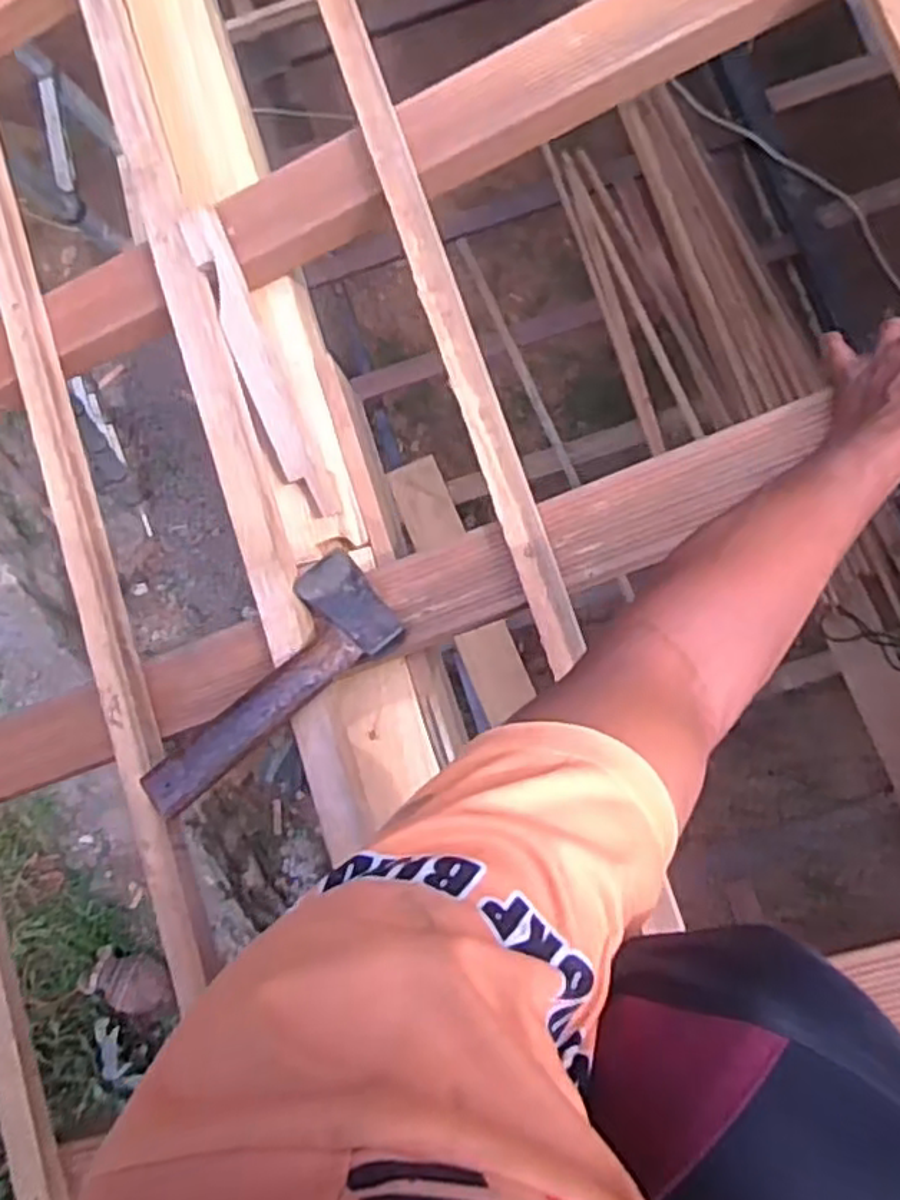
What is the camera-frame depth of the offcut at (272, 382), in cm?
74.6
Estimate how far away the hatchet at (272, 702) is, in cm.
65.6
